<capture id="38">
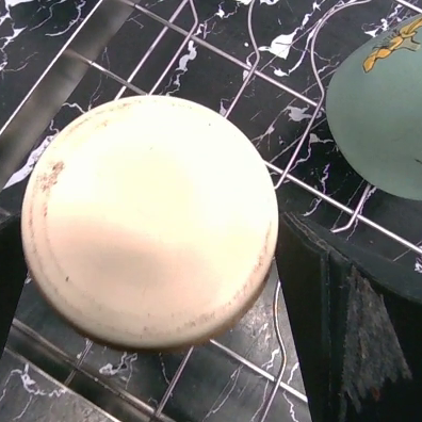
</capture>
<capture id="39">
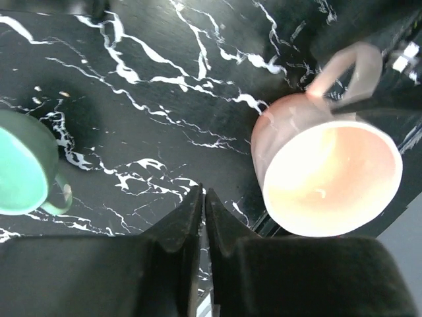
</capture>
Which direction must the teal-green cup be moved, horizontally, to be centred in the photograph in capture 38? Left.
